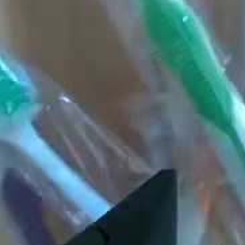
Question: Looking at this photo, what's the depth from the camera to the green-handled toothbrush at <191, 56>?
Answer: 11.4 centimetres

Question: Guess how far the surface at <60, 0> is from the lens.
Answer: 12.4 centimetres

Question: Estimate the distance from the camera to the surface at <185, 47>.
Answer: 11.4 centimetres

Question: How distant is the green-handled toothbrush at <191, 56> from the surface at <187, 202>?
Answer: 4.2 centimetres

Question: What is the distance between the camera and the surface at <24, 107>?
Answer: 13.1 centimetres

